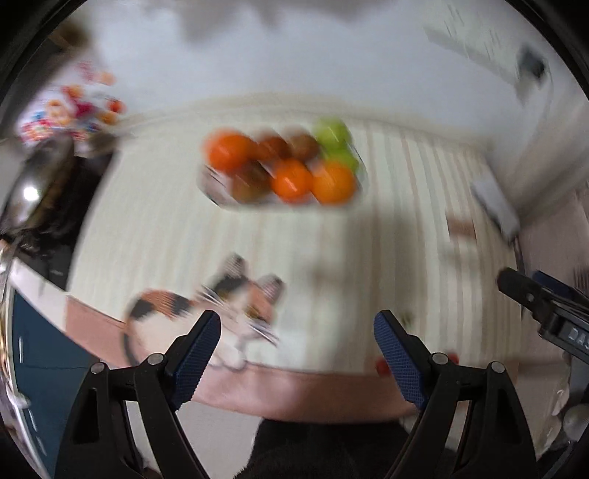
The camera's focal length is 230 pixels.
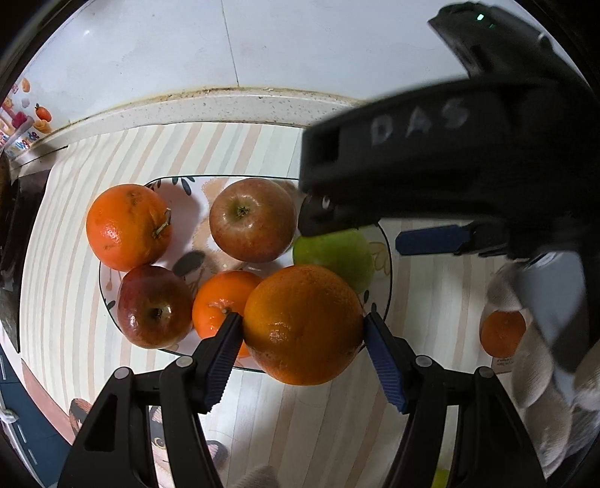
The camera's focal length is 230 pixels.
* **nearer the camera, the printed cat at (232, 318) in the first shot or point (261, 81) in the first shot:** the printed cat at (232, 318) in the first shot
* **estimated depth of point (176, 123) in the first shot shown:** 432mm
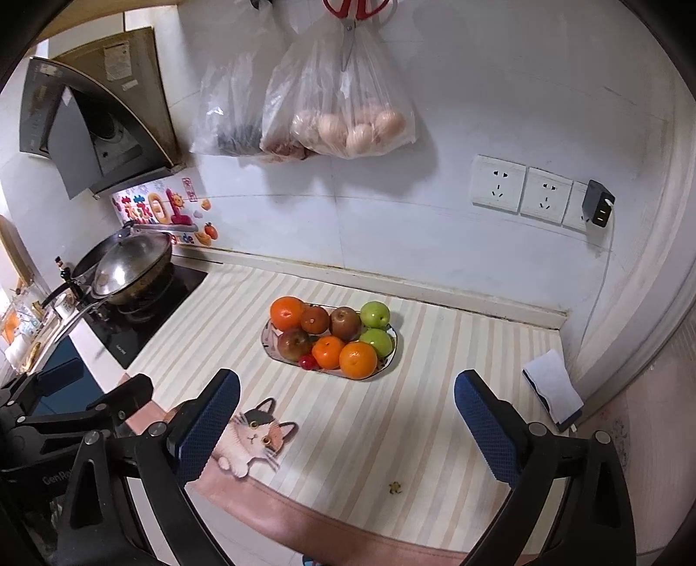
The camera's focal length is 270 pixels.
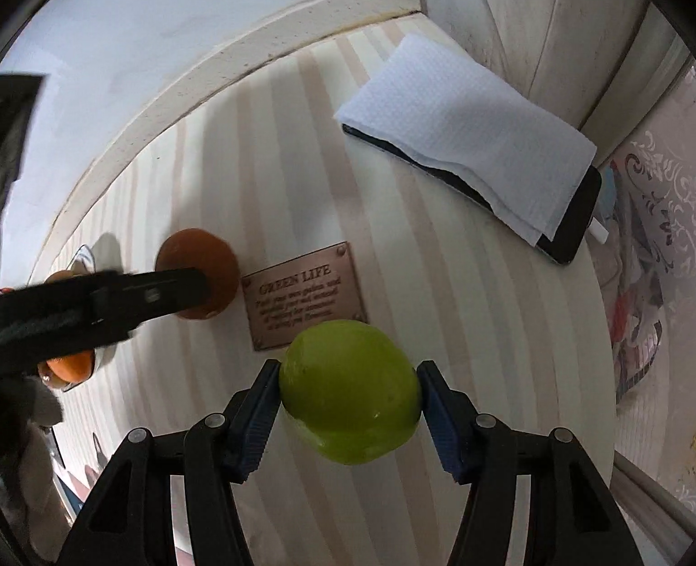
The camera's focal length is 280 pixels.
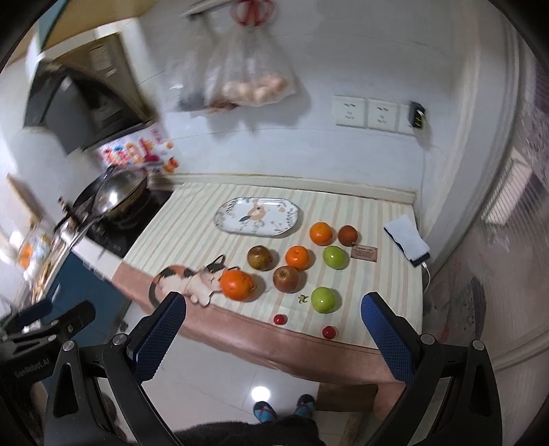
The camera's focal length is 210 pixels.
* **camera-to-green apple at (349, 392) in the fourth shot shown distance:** 87mm
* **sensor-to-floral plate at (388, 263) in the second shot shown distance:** 168mm
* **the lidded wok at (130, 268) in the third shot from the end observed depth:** 538mm
